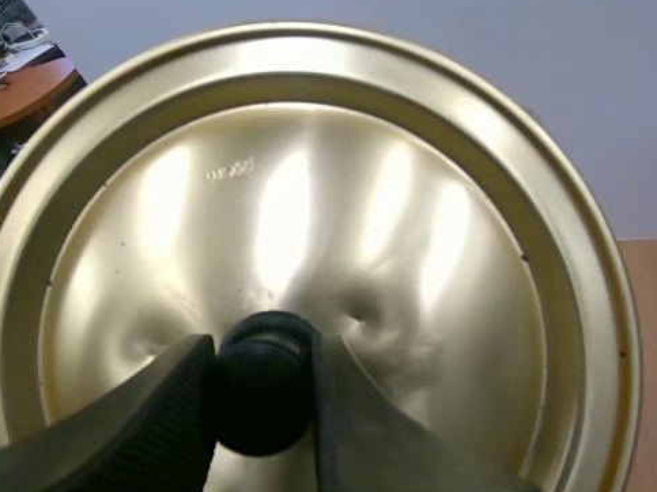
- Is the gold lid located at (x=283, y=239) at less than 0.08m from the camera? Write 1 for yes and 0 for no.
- 0
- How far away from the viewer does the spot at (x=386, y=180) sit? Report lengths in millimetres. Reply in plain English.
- From the lens, the spot at (x=386, y=180) is about 145mm away.
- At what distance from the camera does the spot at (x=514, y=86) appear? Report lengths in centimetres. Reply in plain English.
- The z-distance from the camera to the spot at (x=514, y=86) is 44.9cm.
